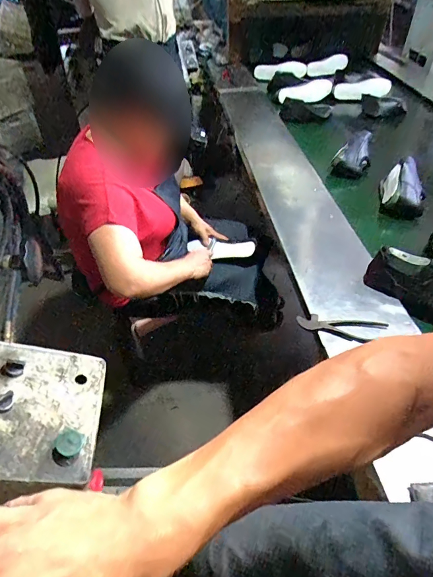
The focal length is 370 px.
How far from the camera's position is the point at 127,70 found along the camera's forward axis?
1.76 meters

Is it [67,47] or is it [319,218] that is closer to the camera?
[319,218]

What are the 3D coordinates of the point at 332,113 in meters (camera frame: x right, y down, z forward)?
(0.583, -0.879, 1.887)

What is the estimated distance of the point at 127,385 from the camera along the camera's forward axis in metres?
1.45

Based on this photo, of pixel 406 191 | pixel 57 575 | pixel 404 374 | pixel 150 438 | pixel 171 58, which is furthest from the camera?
pixel 171 58

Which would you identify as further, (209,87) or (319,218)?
(209,87)

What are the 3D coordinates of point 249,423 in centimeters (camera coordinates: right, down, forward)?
(2.5, 10.3, 28.5)

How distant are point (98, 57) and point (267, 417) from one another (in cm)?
195.1

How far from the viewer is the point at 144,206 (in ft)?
3.33

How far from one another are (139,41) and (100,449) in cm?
167.0

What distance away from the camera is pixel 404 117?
1779 mm

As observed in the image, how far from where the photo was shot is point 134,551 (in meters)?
0.24

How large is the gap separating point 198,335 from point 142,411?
41.2 centimetres

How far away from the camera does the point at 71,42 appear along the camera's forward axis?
1975 mm

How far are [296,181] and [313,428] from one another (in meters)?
1.27

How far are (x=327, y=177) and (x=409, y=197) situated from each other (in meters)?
0.28

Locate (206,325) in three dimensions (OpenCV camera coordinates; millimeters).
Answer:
(-33, 128, 1307)

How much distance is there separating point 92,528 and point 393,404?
226mm

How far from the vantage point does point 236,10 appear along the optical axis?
2.00 m

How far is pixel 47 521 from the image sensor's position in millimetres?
251

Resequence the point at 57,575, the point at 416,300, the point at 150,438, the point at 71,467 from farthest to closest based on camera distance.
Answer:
the point at 150,438 → the point at 416,300 → the point at 71,467 → the point at 57,575

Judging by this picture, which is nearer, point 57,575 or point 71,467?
point 57,575

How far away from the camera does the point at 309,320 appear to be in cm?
86.2
